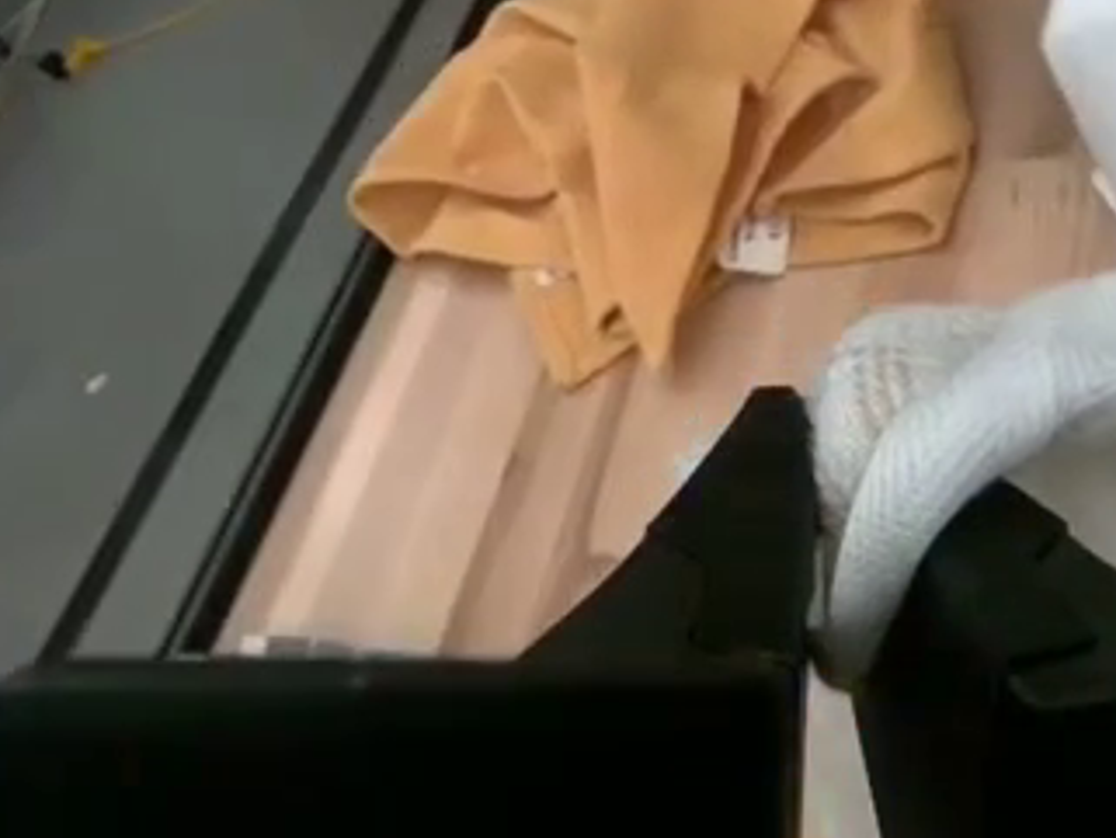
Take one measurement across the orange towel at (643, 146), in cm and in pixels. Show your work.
Actual size ≈ 33.7 cm
Edge pixels: (398, 252), (935, 21)
Size in the image = √((935 - 398)² + (252 - 21)²) = 585 px
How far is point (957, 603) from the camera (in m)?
0.065
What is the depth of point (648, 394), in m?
0.563
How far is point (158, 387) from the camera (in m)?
1.982
